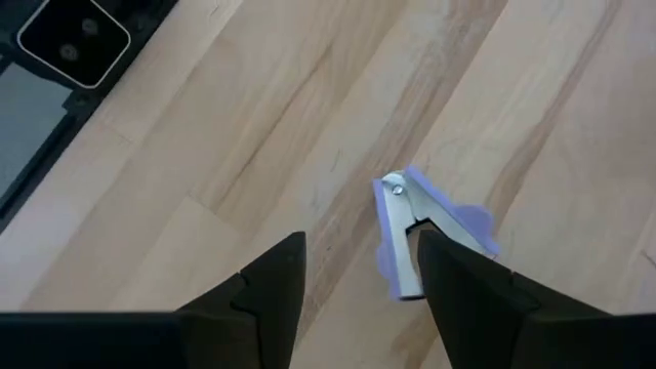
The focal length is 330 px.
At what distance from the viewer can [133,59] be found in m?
0.210

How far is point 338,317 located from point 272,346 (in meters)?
0.086

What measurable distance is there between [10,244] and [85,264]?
0.056 meters

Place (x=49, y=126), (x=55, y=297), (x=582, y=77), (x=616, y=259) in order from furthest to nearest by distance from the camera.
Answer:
(x=49, y=126), (x=55, y=297), (x=582, y=77), (x=616, y=259)

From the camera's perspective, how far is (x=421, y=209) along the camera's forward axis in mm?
139

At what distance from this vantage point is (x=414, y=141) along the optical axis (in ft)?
0.531

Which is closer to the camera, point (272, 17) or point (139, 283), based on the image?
point (139, 283)

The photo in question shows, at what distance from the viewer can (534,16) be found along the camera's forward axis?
0.166 metres

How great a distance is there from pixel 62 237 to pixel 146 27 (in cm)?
13.8

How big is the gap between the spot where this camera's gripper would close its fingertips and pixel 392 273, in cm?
3.1

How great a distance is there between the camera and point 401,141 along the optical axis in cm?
16.3

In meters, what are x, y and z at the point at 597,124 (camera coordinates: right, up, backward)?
(0.121, 0.028, -0.148)

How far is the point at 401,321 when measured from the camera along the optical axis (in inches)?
5.61

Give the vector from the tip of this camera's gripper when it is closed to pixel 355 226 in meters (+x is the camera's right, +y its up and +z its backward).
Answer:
(0.002, 0.000, -0.048)

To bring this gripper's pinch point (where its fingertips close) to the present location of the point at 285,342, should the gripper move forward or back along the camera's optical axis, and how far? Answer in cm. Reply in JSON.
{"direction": "back", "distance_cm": 3.1}

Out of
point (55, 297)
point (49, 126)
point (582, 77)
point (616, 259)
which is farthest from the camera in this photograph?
point (49, 126)

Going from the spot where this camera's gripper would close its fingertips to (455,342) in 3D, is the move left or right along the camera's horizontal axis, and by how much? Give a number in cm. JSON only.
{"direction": "right", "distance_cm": 2.1}

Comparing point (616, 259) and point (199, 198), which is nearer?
point (616, 259)

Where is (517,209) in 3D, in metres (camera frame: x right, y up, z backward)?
(0.083, -0.010, -0.145)

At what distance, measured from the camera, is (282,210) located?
0.166m

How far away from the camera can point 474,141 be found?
15.6 cm

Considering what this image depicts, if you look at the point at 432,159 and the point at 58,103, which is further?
the point at 58,103

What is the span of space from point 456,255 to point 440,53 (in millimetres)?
126

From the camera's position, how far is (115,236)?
18.1cm

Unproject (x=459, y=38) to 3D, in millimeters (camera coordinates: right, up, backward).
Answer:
(68, 77, -171)

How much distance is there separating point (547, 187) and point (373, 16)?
0.126 metres
